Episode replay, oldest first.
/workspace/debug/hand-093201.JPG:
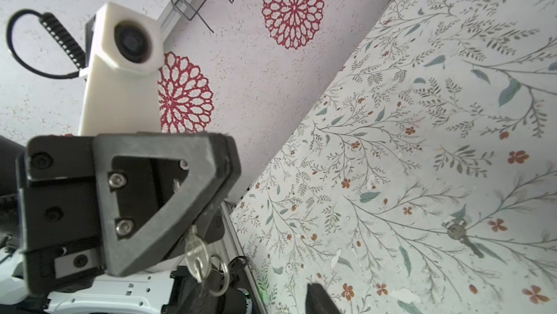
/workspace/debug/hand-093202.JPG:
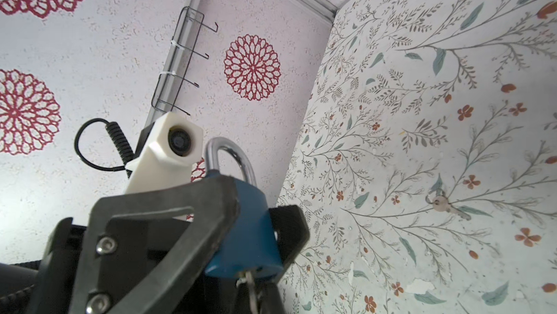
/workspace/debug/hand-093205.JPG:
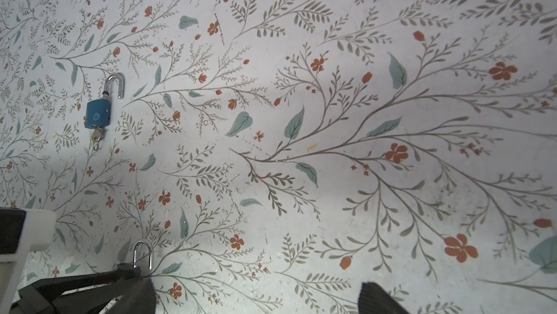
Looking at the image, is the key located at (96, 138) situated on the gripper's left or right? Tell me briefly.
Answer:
The lateral correction needed for the key located at (96, 138) is to the left.
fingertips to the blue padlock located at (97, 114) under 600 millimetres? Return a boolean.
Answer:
true
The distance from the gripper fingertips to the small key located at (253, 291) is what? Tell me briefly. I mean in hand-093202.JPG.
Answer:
The small key located at (253, 291) sits 12 millimetres from the gripper's fingertips.
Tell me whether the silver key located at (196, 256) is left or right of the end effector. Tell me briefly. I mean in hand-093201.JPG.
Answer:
Measured against the claw, the silver key located at (196, 256) lies left.
